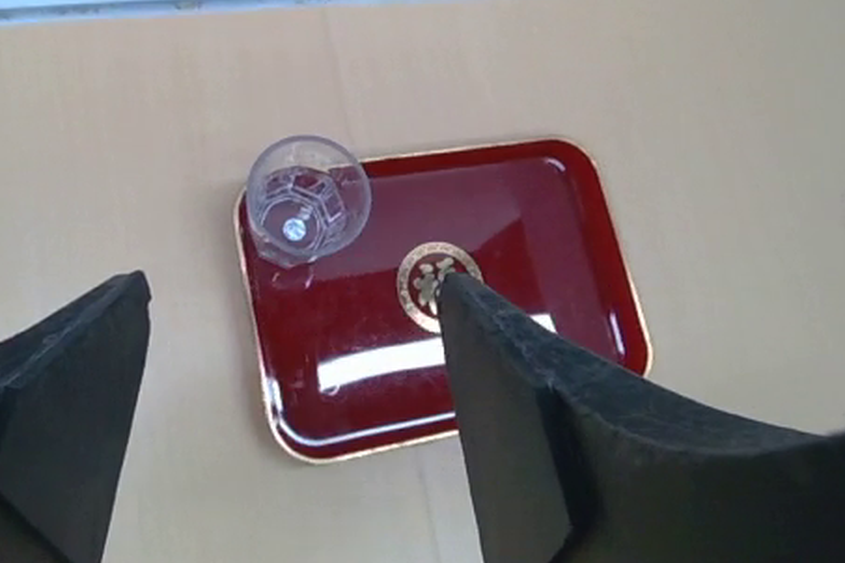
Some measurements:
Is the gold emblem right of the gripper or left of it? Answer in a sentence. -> Compared with the jaws, the gold emblem is off to the right.
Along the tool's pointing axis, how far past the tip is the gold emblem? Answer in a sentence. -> Along the tool axis, the gold emblem sits beyond the tool tip by 18.4 cm.
